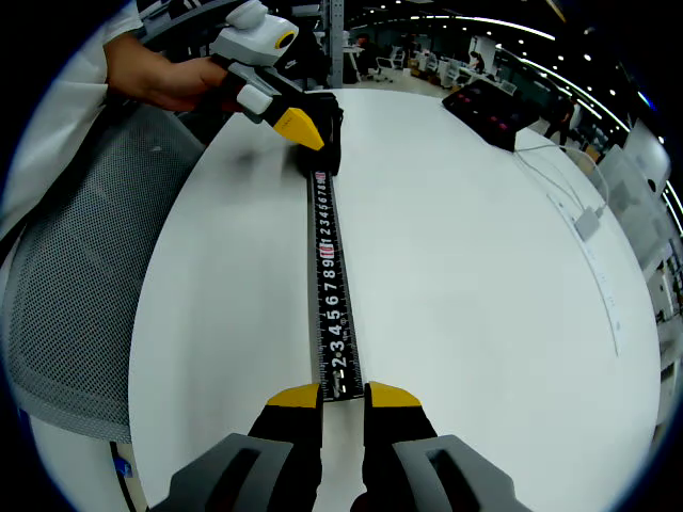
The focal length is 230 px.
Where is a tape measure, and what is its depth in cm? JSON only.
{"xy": [337, 351], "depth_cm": 12.2}
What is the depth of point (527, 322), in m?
0.143
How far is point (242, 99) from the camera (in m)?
0.152
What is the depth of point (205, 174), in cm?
25.7
